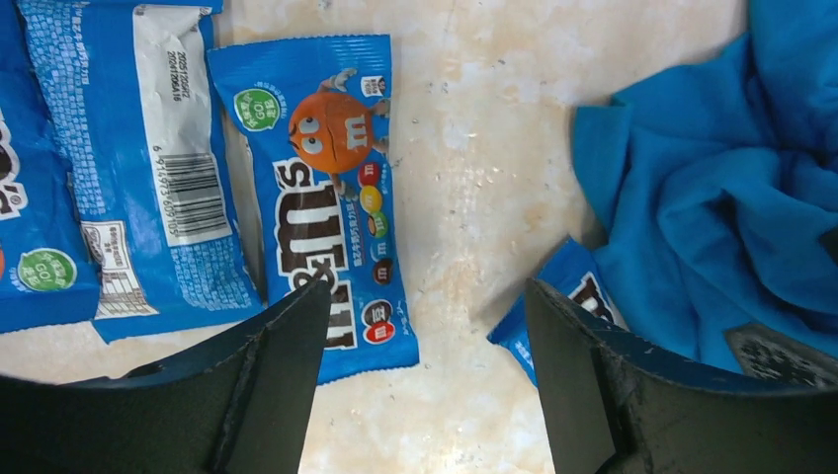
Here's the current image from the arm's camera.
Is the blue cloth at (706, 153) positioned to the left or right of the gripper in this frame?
Right.

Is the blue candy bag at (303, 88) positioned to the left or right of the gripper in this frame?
Left.

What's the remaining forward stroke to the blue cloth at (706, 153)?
7.8 centimeters.

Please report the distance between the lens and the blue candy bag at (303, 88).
15.9 centimeters.

